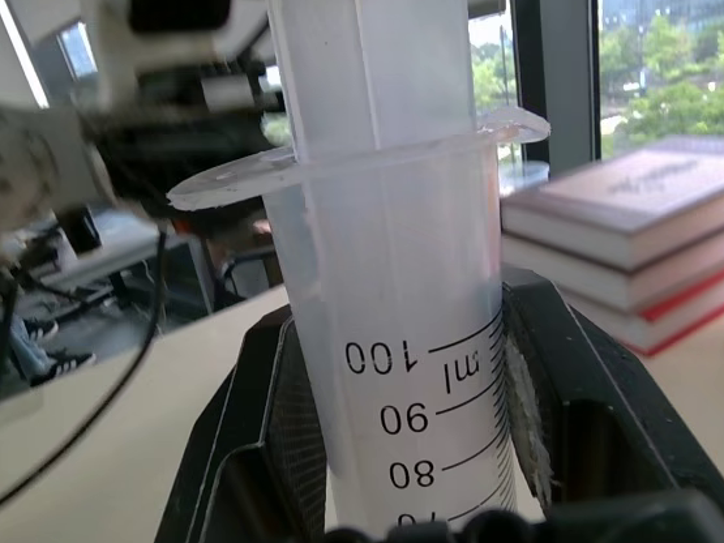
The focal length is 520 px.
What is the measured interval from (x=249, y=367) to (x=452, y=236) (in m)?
0.035

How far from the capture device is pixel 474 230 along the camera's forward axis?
2.91 inches

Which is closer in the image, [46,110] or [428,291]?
[428,291]

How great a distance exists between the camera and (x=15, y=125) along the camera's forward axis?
0.220 metres

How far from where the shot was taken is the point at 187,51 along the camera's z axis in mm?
181

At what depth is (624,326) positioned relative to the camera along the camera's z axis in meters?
0.428

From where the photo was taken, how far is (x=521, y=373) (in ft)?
0.250

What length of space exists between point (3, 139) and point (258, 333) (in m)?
0.203

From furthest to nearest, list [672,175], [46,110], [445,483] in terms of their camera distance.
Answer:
[672,175] → [46,110] → [445,483]

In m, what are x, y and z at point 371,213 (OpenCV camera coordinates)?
(0.001, -0.008, 0.069)

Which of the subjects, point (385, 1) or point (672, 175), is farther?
point (672, 175)

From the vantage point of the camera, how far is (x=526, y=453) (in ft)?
0.256

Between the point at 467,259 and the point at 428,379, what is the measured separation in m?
0.018

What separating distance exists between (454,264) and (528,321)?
0.53 inches

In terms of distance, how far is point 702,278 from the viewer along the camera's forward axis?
1.470 feet

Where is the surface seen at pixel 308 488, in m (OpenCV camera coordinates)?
(-0.007, 0.030, 0.071)

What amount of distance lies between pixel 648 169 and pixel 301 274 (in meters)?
0.513

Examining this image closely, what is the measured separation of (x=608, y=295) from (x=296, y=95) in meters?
0.417

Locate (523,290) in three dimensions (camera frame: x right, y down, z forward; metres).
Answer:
(0.026, 0.003, 0.082)

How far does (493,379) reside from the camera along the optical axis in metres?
0.081

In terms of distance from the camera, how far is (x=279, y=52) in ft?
0.229

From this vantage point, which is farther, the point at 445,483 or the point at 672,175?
the point at 672,175

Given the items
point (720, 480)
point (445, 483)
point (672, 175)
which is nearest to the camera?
point (720, 480)
